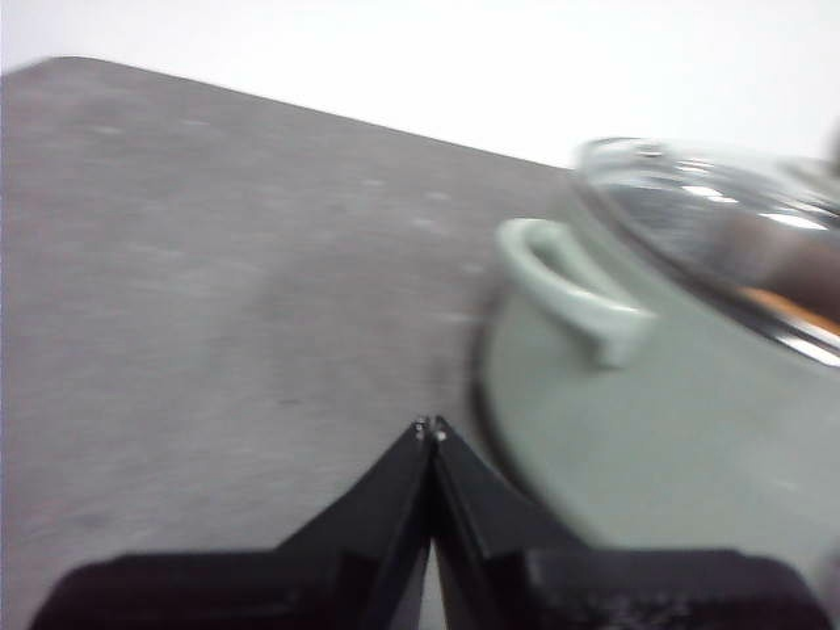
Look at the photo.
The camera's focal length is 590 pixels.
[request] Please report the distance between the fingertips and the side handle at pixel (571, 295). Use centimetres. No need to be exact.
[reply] 10 cm
